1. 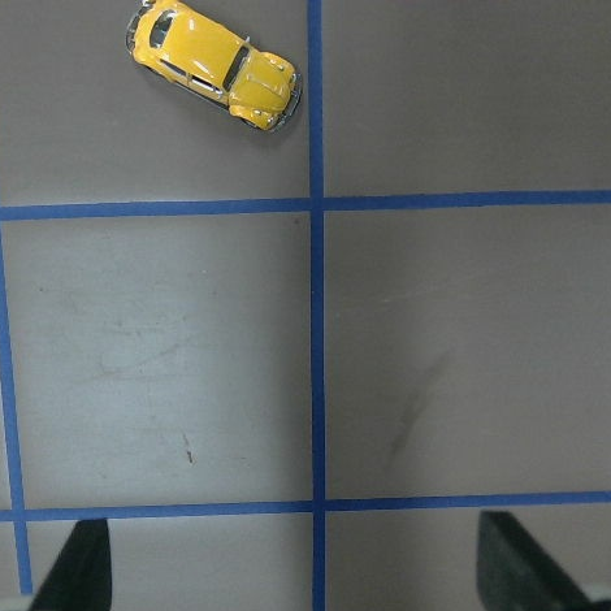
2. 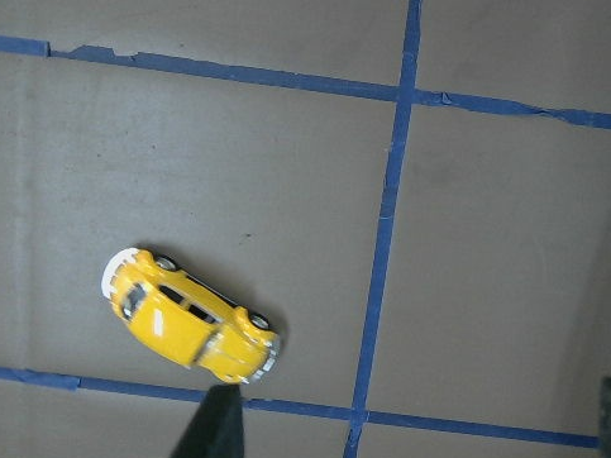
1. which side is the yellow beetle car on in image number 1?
left
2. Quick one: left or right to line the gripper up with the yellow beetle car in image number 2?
left
